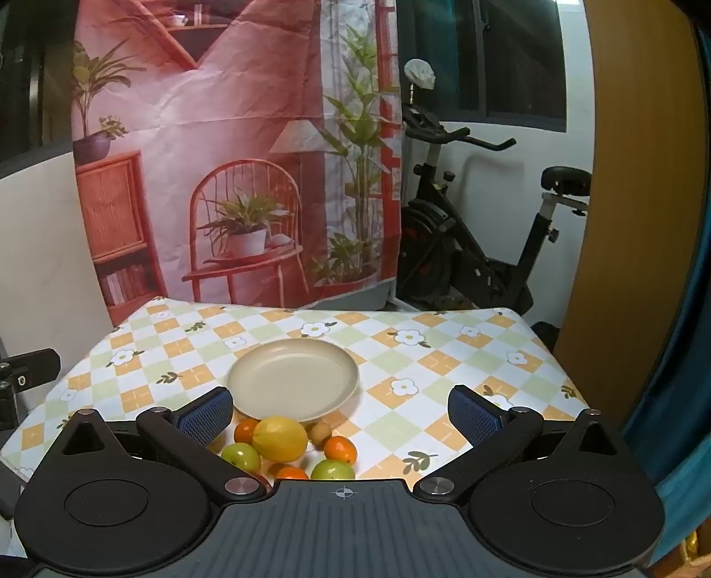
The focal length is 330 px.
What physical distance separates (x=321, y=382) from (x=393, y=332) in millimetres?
197

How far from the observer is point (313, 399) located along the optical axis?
46.0 centimetres

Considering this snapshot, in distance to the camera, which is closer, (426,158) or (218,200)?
(218,200)

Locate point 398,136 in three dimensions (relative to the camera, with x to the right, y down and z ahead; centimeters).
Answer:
(25.5, -75.8, 129.0)

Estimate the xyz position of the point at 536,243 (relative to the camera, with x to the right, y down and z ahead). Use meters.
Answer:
(0.723, -0.247, 1.055)

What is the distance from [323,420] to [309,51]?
1.18m

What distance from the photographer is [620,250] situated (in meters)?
0.58

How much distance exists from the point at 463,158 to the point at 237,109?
1137 millimetres

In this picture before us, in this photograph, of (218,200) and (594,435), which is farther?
(218,200)

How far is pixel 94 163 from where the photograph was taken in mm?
687

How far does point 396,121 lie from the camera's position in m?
1.25

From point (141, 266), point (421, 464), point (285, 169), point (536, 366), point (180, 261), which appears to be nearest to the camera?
point (421, 464)

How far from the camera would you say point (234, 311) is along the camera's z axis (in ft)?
2.35

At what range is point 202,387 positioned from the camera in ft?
1.60

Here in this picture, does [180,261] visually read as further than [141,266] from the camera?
Yes

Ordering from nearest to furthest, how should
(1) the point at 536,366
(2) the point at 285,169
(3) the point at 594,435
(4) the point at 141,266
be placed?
(3) the point at 594,435 < (1) the point at 536,366 < (4) the point at 141,266 < (2) the point at 285,169

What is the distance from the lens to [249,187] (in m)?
1.02

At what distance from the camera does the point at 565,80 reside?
36.00 inches

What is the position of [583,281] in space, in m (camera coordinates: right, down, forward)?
(0.635, -0.077, 0.695)

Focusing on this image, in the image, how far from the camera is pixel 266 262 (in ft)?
3.85

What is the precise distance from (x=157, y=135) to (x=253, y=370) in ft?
2.56

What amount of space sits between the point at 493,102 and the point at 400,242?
92.7cm

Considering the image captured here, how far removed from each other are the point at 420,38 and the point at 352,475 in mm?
2344
